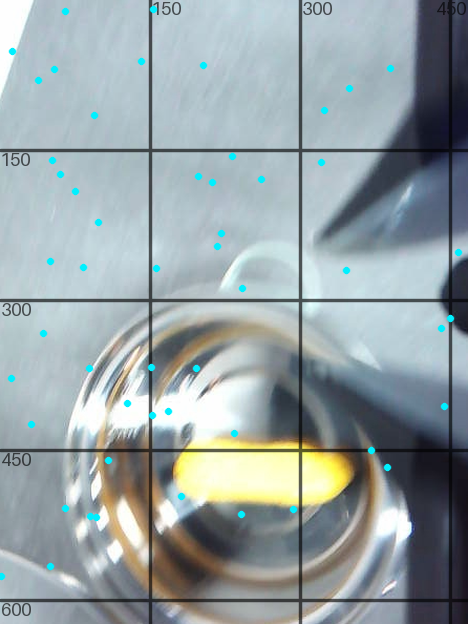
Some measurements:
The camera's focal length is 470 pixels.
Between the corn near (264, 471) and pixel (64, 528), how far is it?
10.5 in
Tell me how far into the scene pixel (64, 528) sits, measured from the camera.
19.7 in
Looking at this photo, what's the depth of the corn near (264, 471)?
14.1 in
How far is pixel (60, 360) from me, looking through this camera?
20.9 in
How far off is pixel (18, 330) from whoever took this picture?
21.8 in
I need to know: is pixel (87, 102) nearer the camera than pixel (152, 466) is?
No
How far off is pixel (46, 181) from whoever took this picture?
22.5 in
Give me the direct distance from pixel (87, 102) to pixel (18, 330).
11.2 in
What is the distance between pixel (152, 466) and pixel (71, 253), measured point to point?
10.7 in
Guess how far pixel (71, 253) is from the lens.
21.5 in
